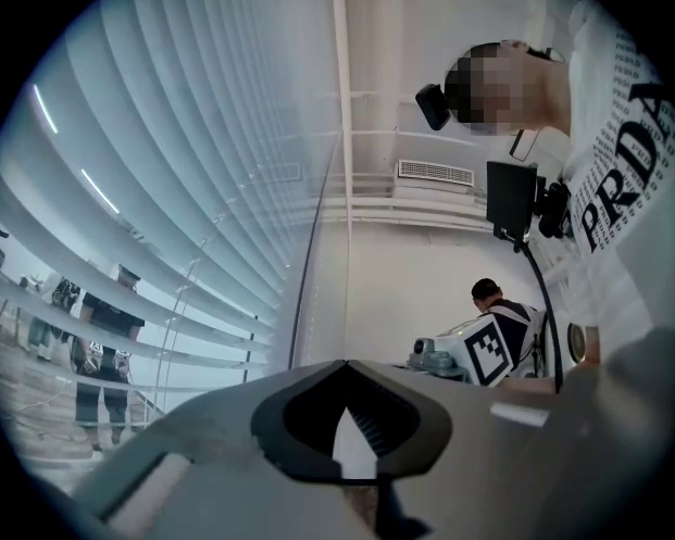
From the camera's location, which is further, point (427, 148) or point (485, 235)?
point (485, 235)

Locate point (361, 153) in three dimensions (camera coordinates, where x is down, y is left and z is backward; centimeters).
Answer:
(-120.7, -24.2, -148.7)

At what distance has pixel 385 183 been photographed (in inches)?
63.84

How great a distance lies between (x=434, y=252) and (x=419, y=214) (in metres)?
0.541

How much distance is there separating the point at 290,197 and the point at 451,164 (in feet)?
6.741

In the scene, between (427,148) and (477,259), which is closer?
(427,148)

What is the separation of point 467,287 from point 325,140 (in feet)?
6.540

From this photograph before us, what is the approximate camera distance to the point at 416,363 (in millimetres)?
167

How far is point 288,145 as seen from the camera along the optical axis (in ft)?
0.778

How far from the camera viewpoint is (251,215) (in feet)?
0.563

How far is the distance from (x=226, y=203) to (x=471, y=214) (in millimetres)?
2276

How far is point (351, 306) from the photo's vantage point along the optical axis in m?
1.570

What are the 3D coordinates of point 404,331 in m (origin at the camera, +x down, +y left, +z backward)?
(0.585, -0.635, -1.423)

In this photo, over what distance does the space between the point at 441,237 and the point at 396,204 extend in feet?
2.977

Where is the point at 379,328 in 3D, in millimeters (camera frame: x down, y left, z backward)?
(551, -396, -1457)

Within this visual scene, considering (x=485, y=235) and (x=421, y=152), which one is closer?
(x=421, y=152)

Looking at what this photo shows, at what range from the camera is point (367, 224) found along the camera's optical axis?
204.6 centimetres

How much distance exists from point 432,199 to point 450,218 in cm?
33.8

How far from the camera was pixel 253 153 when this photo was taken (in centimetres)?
15.7

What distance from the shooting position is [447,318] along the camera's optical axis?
1.441 metres

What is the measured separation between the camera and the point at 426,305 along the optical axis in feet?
4.989
